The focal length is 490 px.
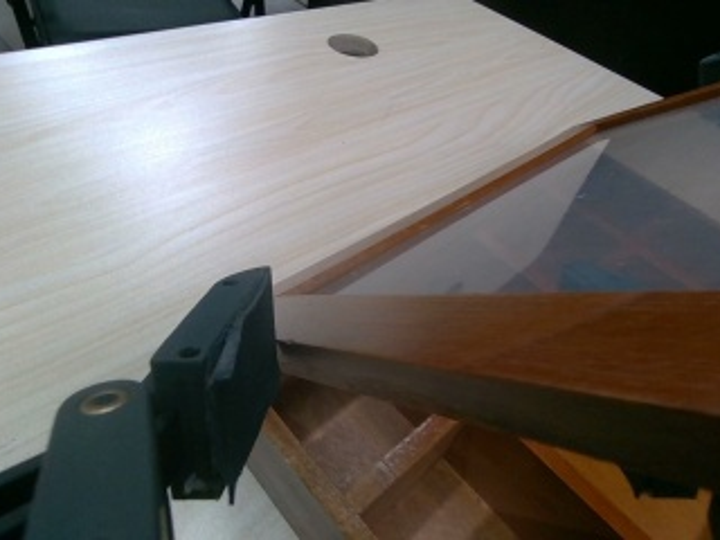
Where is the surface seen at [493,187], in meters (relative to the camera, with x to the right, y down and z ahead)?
(0.066, -0.040, 0.238)

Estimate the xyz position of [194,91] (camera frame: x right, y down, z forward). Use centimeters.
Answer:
(-12.4, -13.4, 36.6)

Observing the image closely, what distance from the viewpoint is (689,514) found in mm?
191

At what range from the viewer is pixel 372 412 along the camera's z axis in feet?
0.69

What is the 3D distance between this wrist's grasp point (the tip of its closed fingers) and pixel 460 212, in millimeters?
117

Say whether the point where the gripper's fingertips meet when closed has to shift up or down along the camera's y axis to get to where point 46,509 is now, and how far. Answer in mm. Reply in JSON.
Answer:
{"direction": "down", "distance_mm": 19}

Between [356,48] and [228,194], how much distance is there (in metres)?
0.25

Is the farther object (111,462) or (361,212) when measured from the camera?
(361,212)

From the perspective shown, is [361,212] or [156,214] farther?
[361,212]

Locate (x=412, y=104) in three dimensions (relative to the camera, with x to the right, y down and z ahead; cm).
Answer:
(4.4, -13.8, 40.4)

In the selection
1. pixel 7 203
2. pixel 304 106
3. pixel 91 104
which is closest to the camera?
pixel 7 203

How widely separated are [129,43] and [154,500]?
0.44 m

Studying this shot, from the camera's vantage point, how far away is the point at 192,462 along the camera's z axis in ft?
0.25

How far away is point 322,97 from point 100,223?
20.2 centimetres

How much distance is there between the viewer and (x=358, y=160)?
0.34 metres

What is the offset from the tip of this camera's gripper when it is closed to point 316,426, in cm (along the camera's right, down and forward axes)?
(-3.1, 5.9, 9.1)

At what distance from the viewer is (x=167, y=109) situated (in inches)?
13.51

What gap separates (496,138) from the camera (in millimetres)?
390

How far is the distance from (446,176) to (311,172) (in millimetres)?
95

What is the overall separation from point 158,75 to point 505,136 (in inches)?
10.87

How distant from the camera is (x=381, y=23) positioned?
515 mm

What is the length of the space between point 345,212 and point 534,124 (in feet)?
0.72

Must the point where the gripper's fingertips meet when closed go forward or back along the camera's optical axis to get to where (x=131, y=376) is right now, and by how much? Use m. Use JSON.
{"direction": "forward", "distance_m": 0.093}

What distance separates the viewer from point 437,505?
18.8 centimetres

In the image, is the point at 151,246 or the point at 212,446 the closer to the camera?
the point at 212,446

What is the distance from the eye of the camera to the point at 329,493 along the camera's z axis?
13.7 centimetres

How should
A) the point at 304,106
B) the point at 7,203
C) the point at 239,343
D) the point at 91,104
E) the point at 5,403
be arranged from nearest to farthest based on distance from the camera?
the point at 239,343, the point at 5,403, the point at 7,203, the point at 91,104, the point at 304,106
